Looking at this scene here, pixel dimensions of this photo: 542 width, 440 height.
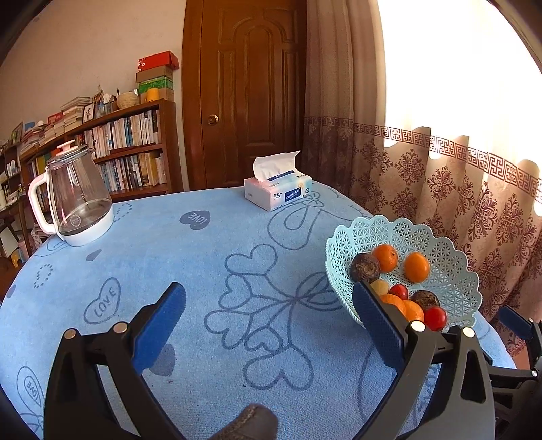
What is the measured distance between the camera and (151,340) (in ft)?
0.22

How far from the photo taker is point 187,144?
124.6 centimetres

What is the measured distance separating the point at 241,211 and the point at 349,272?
0.25 metres

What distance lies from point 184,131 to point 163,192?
17.09 inches

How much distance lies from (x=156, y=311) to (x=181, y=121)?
4.604 feet

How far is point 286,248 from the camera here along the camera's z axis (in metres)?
0.31

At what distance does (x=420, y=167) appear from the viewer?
63.0 cm

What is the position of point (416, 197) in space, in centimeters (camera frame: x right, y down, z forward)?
(59.1, -10.5, 67.7)

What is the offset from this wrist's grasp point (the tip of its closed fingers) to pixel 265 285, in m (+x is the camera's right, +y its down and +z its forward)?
(-0.004, 0.040, 0.117)

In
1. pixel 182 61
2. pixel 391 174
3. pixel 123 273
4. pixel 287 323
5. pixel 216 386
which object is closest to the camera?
pixel 216 386

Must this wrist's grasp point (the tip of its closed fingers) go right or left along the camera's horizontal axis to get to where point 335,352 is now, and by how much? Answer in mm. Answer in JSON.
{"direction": "right", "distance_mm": 65}

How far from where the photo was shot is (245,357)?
165mm

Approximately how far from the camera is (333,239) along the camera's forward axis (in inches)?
9.77

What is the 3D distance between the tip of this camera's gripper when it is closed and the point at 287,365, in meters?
0.10

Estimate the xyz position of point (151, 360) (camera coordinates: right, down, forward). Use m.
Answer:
(-0.049, 0.057, 0.062)

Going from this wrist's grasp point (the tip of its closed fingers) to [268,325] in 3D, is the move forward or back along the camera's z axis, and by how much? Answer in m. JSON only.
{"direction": "forward", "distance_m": 0.068}

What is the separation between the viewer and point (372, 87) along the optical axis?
751 millimetres

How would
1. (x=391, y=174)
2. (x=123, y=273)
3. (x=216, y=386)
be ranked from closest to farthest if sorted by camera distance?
(x=216, y=386)
(x=123, y=273)
(x=391, y=174)

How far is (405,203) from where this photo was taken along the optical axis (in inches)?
28.44

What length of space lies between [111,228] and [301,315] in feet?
1.33

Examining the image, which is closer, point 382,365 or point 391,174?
point 382,365

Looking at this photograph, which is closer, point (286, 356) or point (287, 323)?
point (286, 356)

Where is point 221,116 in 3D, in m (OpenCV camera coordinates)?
(-0.308, -0.696, 1.198)

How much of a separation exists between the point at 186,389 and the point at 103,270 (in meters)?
0.23

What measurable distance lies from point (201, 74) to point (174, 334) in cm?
141.8

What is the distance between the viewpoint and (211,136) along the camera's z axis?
49.21 inches

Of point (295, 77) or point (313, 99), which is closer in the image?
point (313, 99)
